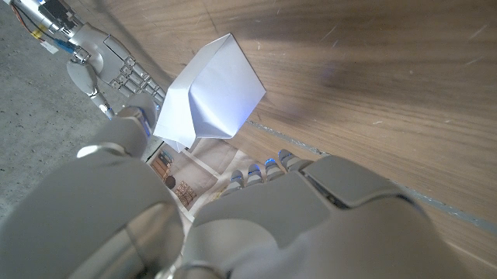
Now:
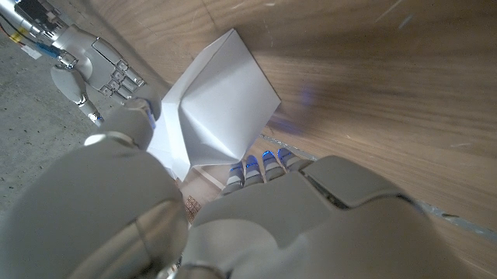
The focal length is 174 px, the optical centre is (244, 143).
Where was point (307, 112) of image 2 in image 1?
[286, 101]
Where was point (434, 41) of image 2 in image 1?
[353, 55]
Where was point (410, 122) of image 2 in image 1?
[350, 108]
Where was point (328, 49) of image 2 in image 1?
[297, 54]
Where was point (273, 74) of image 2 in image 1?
[260, 69]
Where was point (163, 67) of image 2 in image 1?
[162, 57]
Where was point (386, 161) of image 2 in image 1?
[341, 139]
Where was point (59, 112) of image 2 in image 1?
[51, 96]
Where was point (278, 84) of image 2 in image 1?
[264, 77]
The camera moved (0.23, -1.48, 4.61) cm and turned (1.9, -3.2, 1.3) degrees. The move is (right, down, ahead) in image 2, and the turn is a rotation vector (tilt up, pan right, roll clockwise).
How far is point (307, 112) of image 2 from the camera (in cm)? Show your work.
Match in image 1: (286, 101)
Lens distortion: small
With the camera's turn undone = (286, 101) rotated by (-1.9, 3.2, -1.3) degrees = (295, 105)
Parallax in x = 295 − 307 = -12 px
Pixels from centre = 295 − 244 = 51 px
Depth = (focal length × move right − pixels from centre × move ahead) ÷ parallax = (174 × 0.23 − 51 × 4.61) ÷ (-12) = (40.02 − 235.11) ÷ (-12) = -195.09 ÷ (-12) = 16.3 cm
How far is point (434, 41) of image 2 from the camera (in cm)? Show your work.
Match in image 1: (353, 55)
Lens distortion: small, but non-square pixels can throw off triangulation
Estimated depth ≈ 7.3 cm
